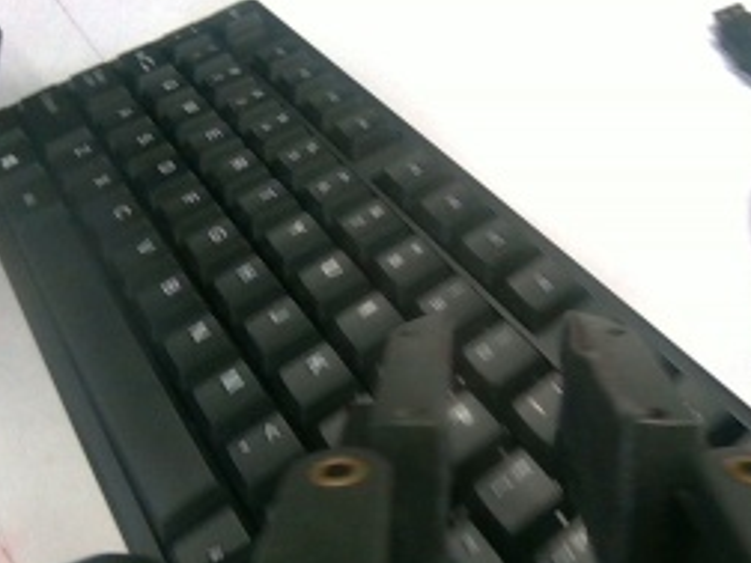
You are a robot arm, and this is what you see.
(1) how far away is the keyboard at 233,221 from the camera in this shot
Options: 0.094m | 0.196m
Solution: 0.196m
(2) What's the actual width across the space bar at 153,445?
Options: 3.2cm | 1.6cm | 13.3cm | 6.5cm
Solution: 1.6cm
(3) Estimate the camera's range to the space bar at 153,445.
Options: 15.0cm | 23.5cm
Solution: 15.0cm
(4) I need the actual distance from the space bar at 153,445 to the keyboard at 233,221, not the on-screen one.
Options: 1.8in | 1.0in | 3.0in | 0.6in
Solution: 3.0in
